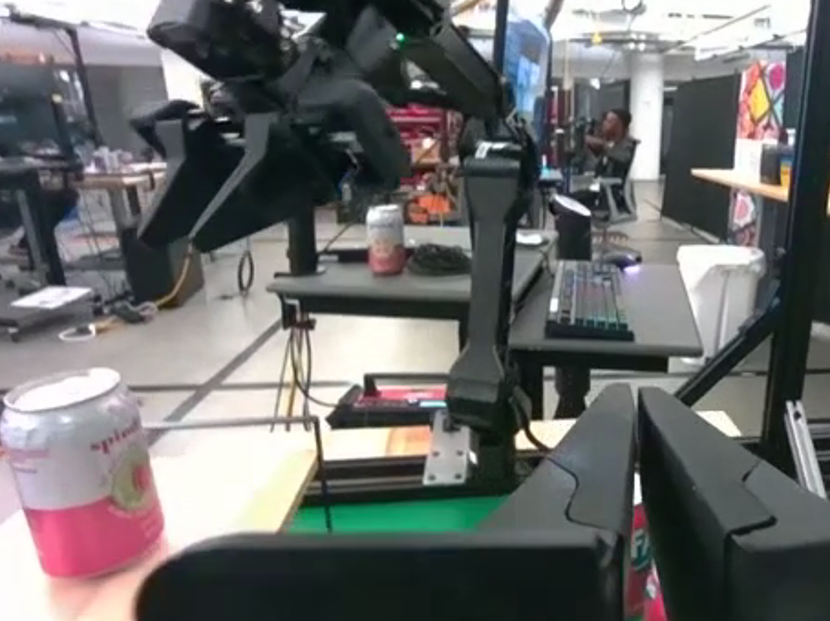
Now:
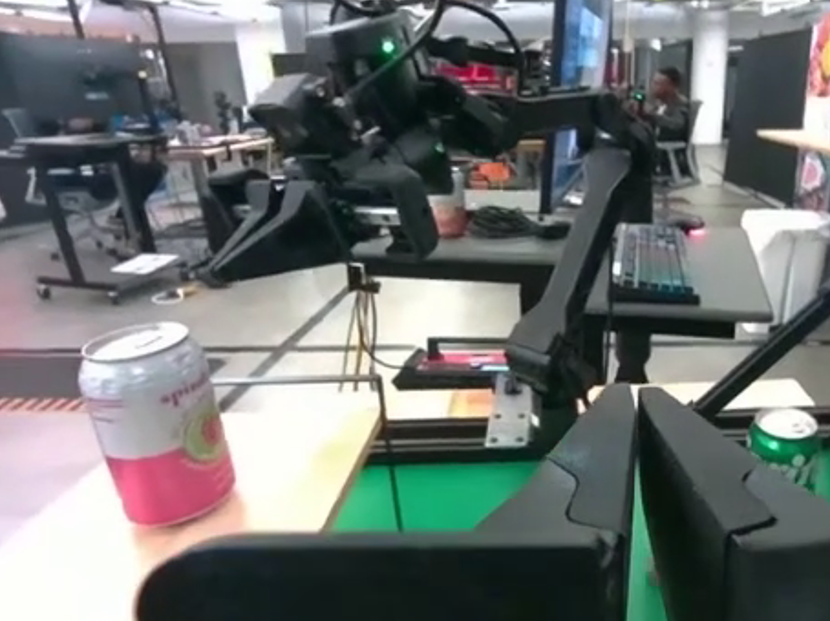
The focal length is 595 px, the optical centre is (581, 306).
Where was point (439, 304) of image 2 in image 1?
[375, 341]
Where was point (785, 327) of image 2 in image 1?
[714, 359]
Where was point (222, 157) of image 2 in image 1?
[144, 186]
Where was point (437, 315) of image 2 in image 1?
[373, 352]
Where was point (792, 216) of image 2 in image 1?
[725, 251]
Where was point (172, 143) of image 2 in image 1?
[88, 170]
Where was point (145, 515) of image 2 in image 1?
[64, 568]
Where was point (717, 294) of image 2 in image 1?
[650, 330]
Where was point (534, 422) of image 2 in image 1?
[472, 459]
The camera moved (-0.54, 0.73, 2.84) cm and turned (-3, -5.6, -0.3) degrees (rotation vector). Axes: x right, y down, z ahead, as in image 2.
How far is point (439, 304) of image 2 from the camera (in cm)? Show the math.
In image 1: (375, 341)
Lens distortion: small
Corrected for the turn = (375, 341) rotated by (3, 5.6, 0.3) degrees = (438, 308)
Parallax in y = 308 - 304 = 4 px, too small to triangulate
Depth ≈ 344.0 cm
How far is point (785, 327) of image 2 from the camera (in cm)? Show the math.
In image 1: (714, 359)
Lens distortion: small
Corrected for the turn = (714, 359) rotated by (3, 5.6, 0.3) degrees = (776, 330)
Parallax in x = 776 - 785 = -9 px, too small to triangulate
Depth ≈ 66.2 cm
